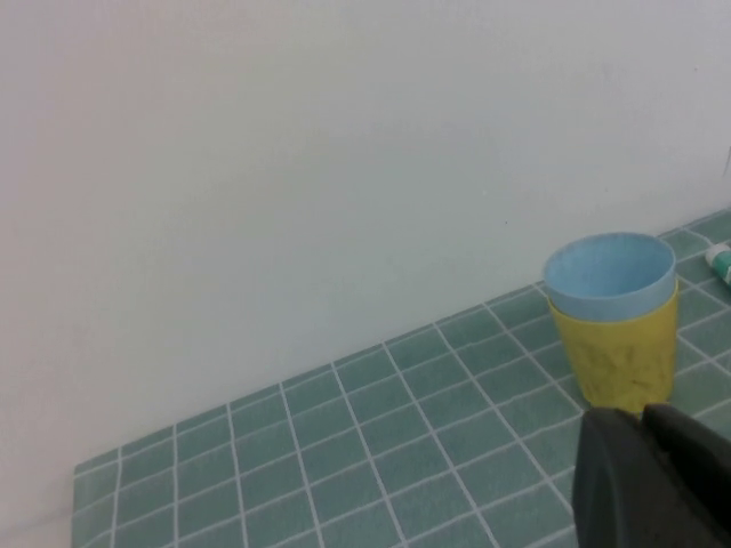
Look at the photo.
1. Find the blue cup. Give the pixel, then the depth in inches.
(609,280), 19in
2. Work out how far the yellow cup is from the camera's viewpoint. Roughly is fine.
Around 17in.
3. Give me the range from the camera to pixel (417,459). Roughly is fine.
The depth is 20in.
